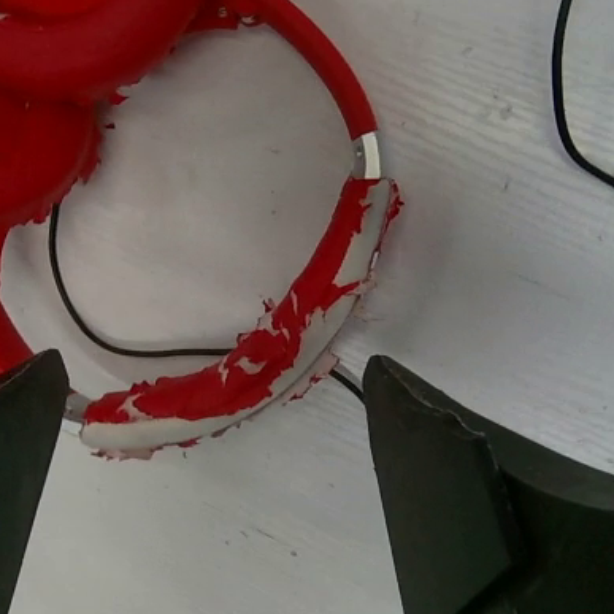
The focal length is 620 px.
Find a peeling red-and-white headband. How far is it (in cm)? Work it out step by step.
Location: (281, 316)
Opposite edges: (127, 458), (387, 232)
Span in the image = √((387 − 127)² + (458 − 232)²) = 344 px
Actual span ≈ 11.9 cm
Depth = focal length × actual span / span in the image = 620 × 11.9 / 344 = 21.4 cm
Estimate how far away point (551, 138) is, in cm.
18.9
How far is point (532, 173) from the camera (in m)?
0.193
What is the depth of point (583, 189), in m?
0.189
